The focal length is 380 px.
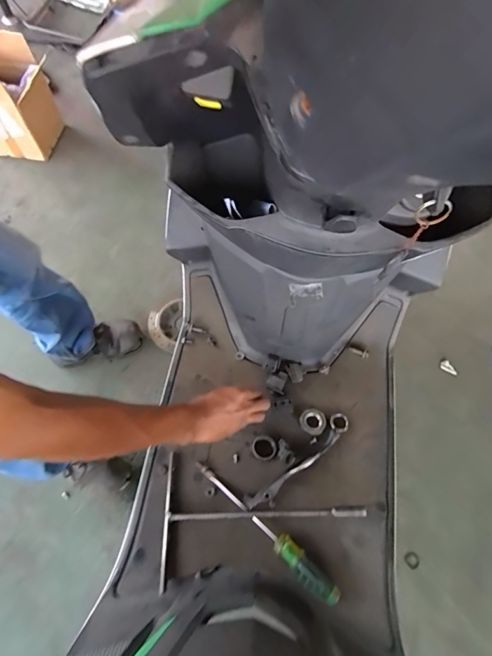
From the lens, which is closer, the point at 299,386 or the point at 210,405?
the point at 210,405

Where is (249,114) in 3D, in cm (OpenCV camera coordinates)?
(0.5, -29.5, 52.4)

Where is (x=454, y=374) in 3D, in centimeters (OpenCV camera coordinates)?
(64.3, 14.4, 117.1)

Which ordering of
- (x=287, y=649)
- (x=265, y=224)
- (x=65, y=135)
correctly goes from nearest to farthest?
1. (x=265, y=224)
2. (x=287, y=649)
3. (x=65, y=135)

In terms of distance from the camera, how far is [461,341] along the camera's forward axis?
1206 mm

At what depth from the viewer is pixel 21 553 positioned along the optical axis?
96.0 cm

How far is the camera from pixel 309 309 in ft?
1.91

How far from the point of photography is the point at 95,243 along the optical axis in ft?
4.44

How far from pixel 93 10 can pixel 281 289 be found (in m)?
2.23

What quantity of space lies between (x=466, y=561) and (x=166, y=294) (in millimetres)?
1128

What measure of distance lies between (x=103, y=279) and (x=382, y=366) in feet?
3.21

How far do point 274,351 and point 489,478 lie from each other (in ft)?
2.47

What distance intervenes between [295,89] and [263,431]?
0.56m

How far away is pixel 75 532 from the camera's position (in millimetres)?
979

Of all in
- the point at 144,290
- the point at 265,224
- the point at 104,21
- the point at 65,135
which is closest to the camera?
the point at 265,224

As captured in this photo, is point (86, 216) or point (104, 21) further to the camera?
point (104, 21)

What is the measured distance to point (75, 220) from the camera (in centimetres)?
138.6

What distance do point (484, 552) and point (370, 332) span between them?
2.174ft

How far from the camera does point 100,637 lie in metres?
0.51

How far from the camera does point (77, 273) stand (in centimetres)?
131.2

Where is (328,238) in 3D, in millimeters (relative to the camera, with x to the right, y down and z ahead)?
(74, -80, 342)

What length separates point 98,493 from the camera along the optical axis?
1.01m

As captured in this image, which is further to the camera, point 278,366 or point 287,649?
point 278,366
